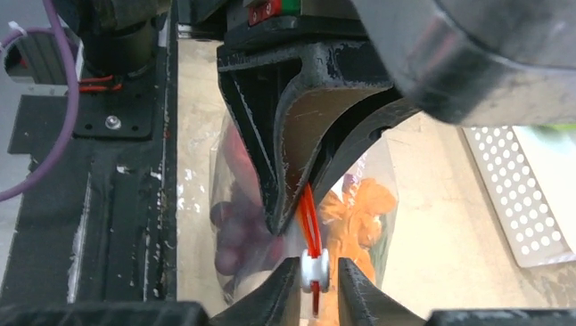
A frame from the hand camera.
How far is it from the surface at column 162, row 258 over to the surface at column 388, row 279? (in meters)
0.214

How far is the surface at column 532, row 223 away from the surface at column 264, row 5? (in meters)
0.407

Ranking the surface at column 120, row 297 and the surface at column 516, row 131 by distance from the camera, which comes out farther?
surface at column 516, row 131

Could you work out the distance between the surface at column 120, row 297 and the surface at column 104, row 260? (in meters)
0.035

